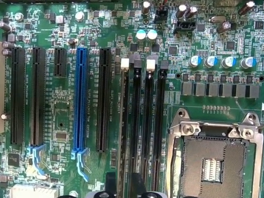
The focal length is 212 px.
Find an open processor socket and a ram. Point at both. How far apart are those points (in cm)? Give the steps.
Open processor socket: at (211, 161), depth ~ 18.0 cm
Ram: at (124, 129), depth ~ 18.7 cm
Offset in the image plane ~ 8.0 cm
Depth offset = 18.7 - 18.0 = 0.7 cm
Straight-line distance = sqrt(offset in the image plane**2 + depth offset**2) = sqrt(8.0**2 + 0.7**2) = 8.0 cm
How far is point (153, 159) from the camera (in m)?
0.185
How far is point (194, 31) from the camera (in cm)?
17.8
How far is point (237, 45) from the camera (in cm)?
17.4
